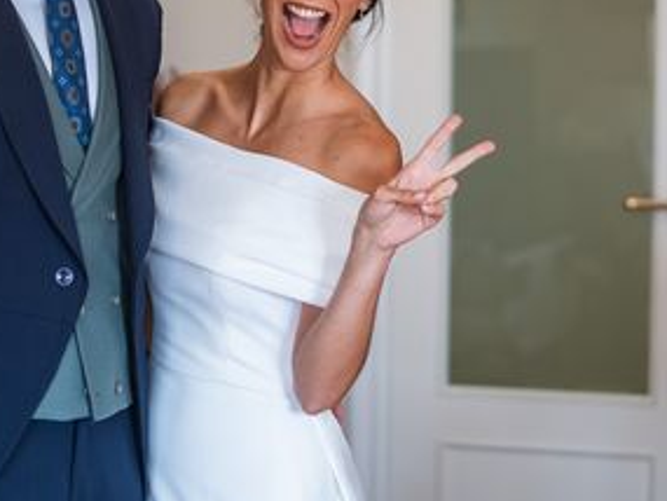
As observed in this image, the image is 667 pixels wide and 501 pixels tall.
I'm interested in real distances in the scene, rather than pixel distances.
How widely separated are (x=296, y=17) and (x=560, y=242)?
8.36ft

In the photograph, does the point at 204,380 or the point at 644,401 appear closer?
the point at 204,380

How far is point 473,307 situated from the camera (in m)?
5.23

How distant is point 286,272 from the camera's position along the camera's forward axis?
8.66 ft

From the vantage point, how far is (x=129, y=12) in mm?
2477

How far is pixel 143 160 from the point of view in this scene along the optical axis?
7.84 feet

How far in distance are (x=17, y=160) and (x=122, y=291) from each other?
240mm

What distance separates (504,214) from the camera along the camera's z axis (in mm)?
5202

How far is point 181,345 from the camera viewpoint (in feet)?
8.80

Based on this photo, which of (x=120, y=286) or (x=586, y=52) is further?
(x=586, y=52)

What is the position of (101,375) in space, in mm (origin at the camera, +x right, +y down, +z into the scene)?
(-261, 141, 2305)

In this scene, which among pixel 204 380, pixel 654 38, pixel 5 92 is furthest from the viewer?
pixel 654 38

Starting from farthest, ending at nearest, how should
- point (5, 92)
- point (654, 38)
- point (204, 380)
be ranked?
point (654, 38)
point (204, 380)
point (5, 92)

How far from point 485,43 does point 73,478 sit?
9.98 ft

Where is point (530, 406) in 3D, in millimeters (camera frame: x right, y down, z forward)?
(493, 391, 5151)

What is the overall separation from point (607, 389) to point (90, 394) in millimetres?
3007

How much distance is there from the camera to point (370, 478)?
522 centimetres

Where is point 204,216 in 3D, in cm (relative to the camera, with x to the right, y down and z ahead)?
(-17, -4, 266)

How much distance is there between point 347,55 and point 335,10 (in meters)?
2.36

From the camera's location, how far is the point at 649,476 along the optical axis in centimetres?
509

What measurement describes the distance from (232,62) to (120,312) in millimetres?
2920

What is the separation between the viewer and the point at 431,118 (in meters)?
5.16

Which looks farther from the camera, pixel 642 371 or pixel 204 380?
pixel 642 371
